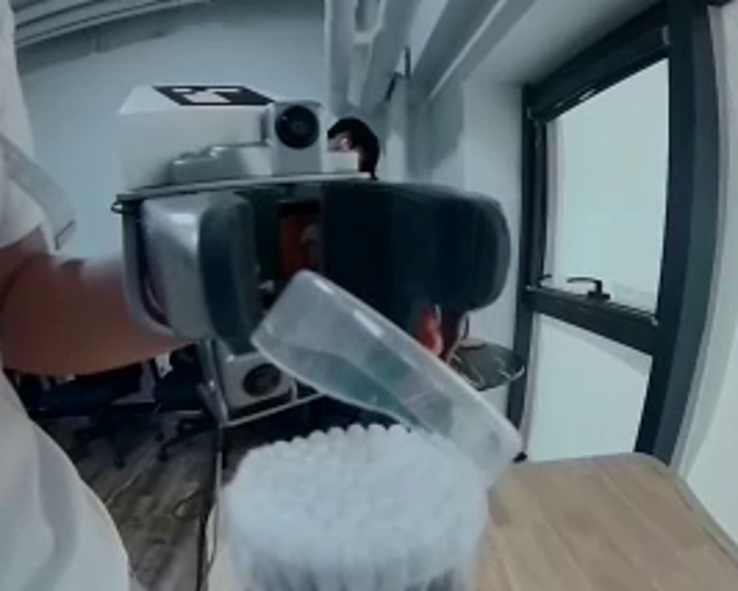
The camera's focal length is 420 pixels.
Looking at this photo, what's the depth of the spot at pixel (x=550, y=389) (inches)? 64.1 inches
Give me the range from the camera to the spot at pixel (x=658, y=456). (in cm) 89.2 centimeters
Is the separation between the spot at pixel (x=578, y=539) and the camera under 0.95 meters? yes
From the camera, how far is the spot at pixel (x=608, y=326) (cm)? 119.7 centimeters
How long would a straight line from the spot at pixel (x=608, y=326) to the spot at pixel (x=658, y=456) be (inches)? 17.2 inches
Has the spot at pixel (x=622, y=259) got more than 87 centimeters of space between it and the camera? yes
